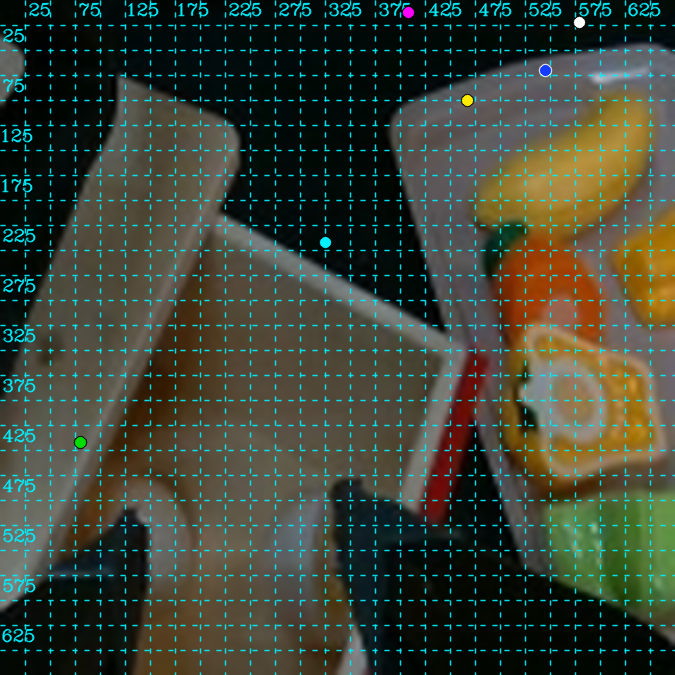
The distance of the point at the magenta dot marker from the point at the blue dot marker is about 8.3cm.
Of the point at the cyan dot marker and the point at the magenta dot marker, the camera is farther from the point at the magenta dot marker.
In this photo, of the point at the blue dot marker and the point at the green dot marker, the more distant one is the point at the blue dot marker.
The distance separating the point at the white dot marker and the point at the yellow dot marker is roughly 9.2cm.
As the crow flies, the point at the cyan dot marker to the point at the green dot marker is 21.2cm.
